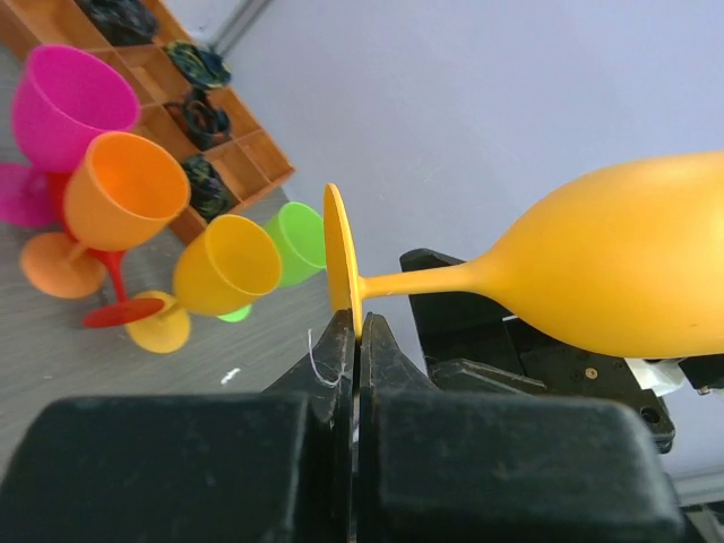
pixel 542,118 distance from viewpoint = 62.0 centimetres
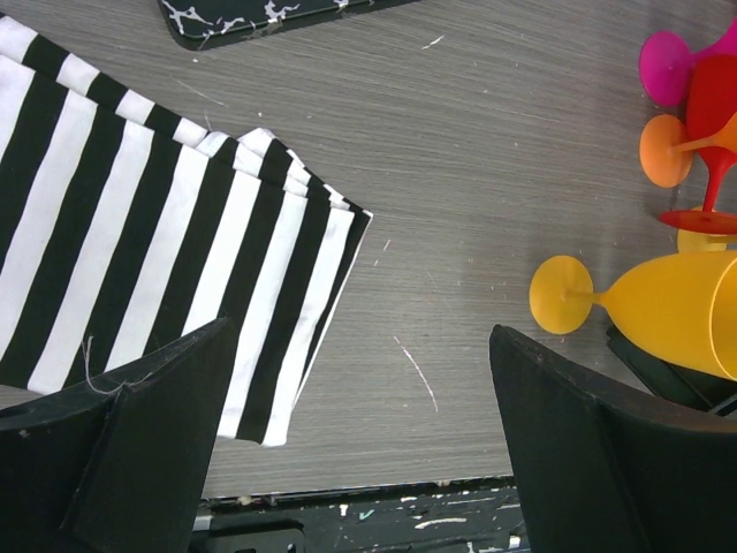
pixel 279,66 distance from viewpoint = 33.2 centimetres
